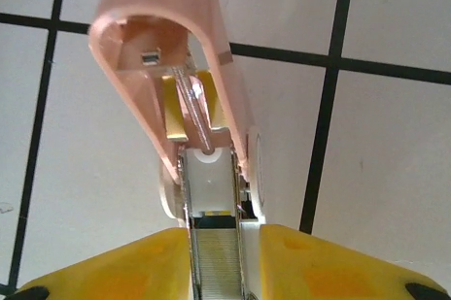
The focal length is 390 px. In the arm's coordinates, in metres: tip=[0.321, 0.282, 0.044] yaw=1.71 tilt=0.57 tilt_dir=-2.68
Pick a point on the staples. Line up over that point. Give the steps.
Staples: pixel (215, 266)
Spot straight below the gripper: (233, 231)
Offset right in the image ≈ -0.005 m
Offset up in the image ≈ -0.010 m
Image right, in the arm's axes = (cos(yaw), sin(yaw)) = (cos(1.71), sin(1.71)) = (-0.139, 0.990)
Image up, in the arm's axes = (-sin(yaw), cos(yaw)) = (-0.990, -0.139)
Move = offset right × image right + offset up × image up = -0.005 × (-0.139, 0.990) + (-0.010) × (-0.990, -0.139) = (0.011, -0.004) m
New position = tip + move = (0.321, 0.282) + (0.011, -0.004) = (0.332, 0.278) m
Length of the move = √(0.011² + (-0.004)²) = 0.012 m
Already lined up (within 0.02 m)? 0.012 < 0.02, so yes
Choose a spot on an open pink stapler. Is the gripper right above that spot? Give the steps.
Open pink stapler: pixel (147, 14)
Spot straight below the gripper: (233, 231)
Offset right in the image ≈ -0.005 m
Offset up in the image ≈ 0.046 m
Image right, in the arm's axes = (cos(yaw), sin(yaw)) = (cos(1.71), sin(1.71)) = (-0.139, 0.990)
Image up, in the arm's axes = (-sin(yaw), cos(yaw)) = (-0.990, -0.139)
Move = offset right × image right + offset up × image up = -0.005 × (-0.139, 0.990) + 0.046 × (-0.990, -0.139) = (-0.045, -0.011) m
New position = tip + move = (0.321, 0.282) + (-0.045, -0.011) = (0.276, 0.271) m
Length of the move = √((-0.045)² + (-0.011)²) = 0.046 m
Lined up (within 0.02 m)? 0.046 ≥ 0.02, so no
